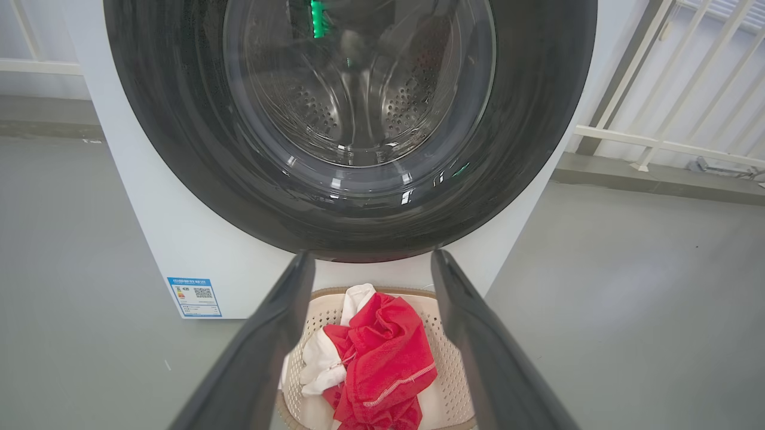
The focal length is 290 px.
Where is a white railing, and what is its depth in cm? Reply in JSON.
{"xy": [657, 139], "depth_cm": 148.9}
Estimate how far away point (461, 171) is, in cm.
40.1
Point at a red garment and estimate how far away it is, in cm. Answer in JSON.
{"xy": [383, 348], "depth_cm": 42.6}
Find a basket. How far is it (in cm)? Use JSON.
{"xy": [306, 412], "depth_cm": 45.3}
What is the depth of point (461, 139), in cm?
40.1
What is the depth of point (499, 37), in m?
0.31
